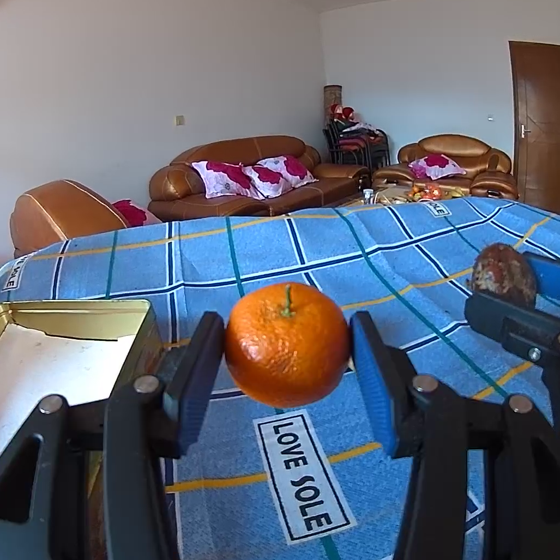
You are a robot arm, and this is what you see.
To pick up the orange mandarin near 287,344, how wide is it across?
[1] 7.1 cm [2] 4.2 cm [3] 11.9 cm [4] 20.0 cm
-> [2]
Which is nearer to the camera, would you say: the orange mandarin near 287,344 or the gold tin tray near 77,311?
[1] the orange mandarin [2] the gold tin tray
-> [1]
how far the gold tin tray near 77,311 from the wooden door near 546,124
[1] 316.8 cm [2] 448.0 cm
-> [2]
